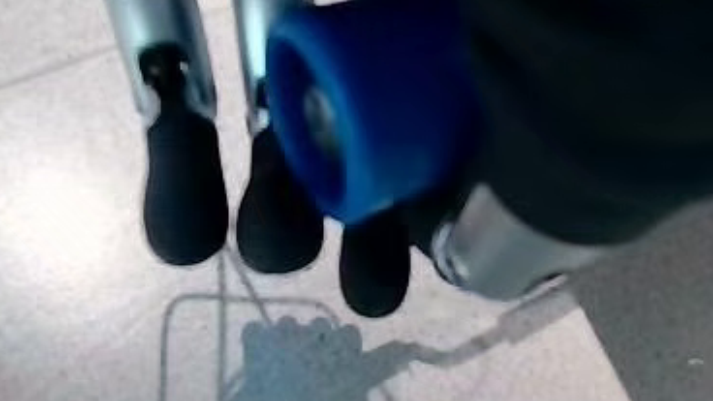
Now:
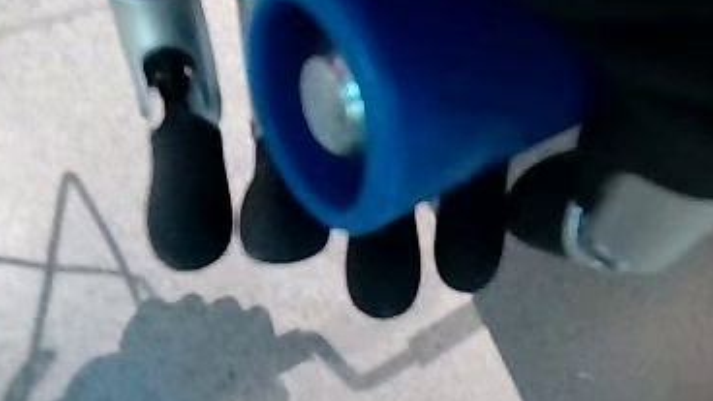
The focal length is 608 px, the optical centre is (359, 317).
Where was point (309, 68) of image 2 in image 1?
moved
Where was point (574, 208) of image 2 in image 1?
on the gripper
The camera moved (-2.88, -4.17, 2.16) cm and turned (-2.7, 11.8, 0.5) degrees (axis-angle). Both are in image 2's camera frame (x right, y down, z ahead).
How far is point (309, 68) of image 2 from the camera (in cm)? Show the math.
In image 1: it moved, so can't triangulate
Depth ≈ 9.6 cm
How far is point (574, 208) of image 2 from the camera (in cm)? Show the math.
In image 1: it moves with the camera, so can't triangulate
Depth ≈ 9.8 cm
